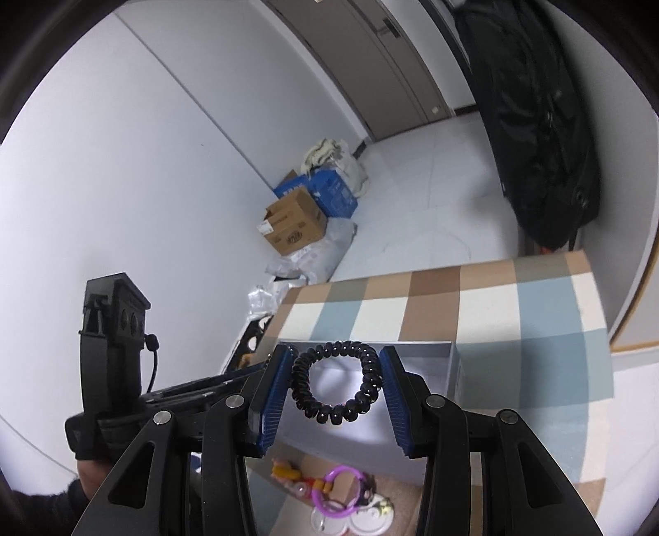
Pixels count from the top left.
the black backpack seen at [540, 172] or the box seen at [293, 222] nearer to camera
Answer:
The black backpack, it seems.
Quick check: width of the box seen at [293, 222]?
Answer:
My estimate is 29.8 cm.
